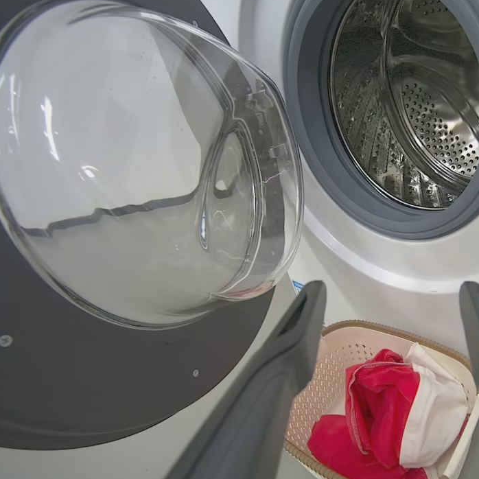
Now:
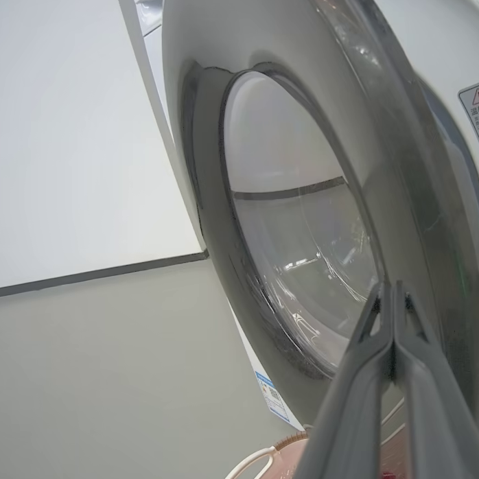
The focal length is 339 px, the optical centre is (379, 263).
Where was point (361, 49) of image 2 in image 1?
out of view
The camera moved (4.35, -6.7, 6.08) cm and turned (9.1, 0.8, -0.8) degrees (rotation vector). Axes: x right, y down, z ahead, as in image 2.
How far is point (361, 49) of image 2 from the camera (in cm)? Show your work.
Match in image 1: out of view, so can't triangulate
Depth by eye ~ 12.5 cm
